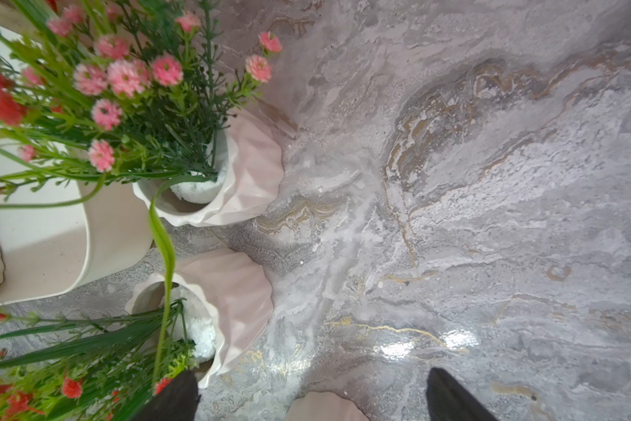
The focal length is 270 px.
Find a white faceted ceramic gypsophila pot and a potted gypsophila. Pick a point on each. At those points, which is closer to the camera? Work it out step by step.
White faceted ceramic gypsophila pot: at (248, 149), depth ≈ 17.5 cm
Potted gypsophila: at (121, 88), depth ≈ 8.6 cm
Compare the depths: 8.6 < 17.5
Closer: potted gypsophila
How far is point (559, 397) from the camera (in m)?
0.20
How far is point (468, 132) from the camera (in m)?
0.20
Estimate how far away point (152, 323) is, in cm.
18.6
